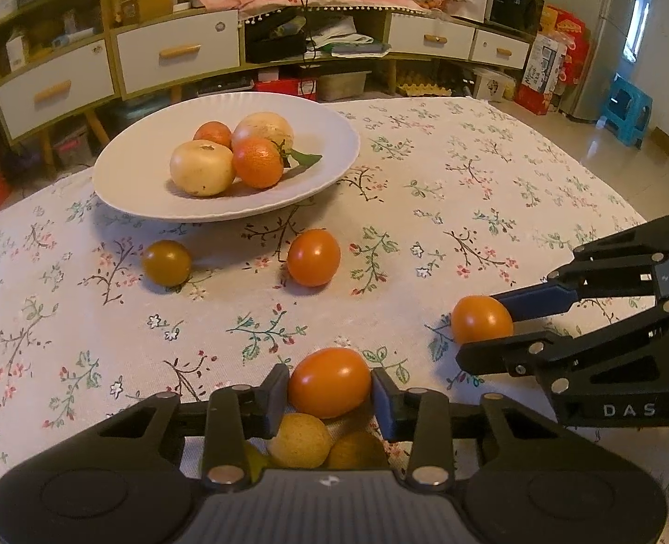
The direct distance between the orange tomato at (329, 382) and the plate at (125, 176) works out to 0.217 m.
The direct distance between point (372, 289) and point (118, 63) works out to 0.999 m.
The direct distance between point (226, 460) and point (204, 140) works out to 0.238 m.
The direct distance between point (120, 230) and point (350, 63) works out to 1.175 m.
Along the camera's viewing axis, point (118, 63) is 0.702 m out.
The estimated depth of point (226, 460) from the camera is 0.061 m.
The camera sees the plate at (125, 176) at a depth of 0.226 m.
